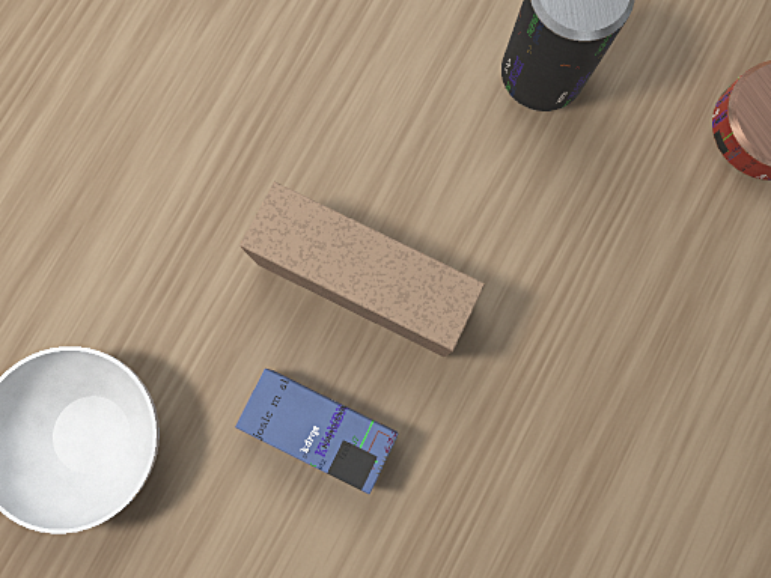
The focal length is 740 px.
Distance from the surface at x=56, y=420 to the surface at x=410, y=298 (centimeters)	27.5
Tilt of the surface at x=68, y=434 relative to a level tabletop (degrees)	0
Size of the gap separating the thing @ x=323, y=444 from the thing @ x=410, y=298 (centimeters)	6.4
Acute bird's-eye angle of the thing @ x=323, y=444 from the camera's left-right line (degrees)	26
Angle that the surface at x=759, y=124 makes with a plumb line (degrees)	90
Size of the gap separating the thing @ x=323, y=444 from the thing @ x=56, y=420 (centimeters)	5.0
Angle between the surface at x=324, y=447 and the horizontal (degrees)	0
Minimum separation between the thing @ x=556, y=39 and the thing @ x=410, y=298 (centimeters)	15.2
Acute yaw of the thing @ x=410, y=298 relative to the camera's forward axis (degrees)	64
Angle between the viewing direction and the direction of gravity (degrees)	8
